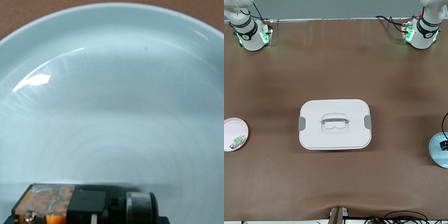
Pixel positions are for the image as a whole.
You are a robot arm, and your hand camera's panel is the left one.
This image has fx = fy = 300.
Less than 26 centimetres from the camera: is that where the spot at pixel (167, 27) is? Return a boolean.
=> True
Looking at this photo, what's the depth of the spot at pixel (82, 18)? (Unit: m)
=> 0.14 metres.
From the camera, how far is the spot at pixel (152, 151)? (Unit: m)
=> Roughly 0.16 metres from the viewpoint.
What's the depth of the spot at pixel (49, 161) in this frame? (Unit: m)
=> Roughly 0.16 metres.
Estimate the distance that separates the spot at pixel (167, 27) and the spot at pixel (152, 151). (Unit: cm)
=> Somewhere around 6 centimetres.
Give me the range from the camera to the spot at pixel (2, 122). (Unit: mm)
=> Its depth is about 155 millimetres.
